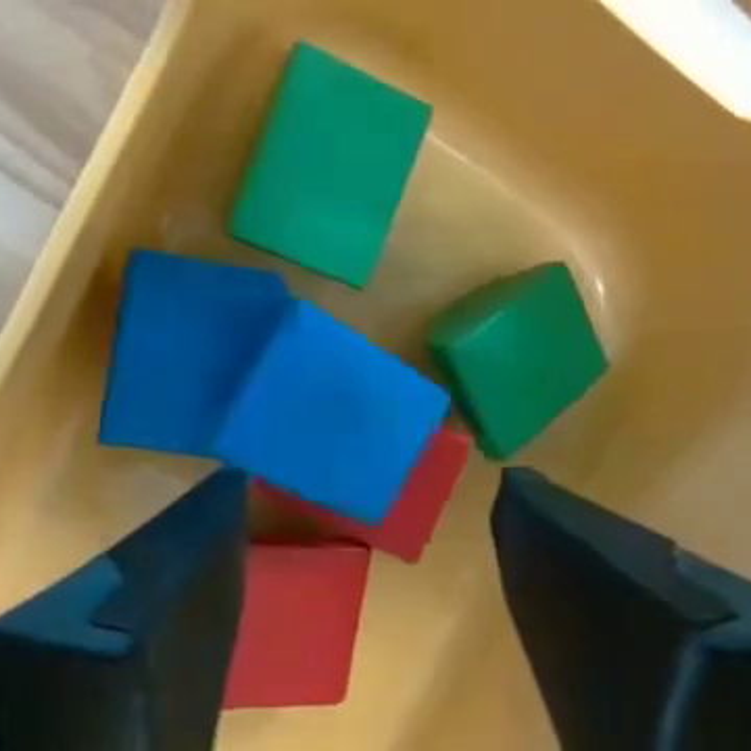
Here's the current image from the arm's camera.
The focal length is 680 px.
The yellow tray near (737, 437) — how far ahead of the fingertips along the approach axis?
0.024m

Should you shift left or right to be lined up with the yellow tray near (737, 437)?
right

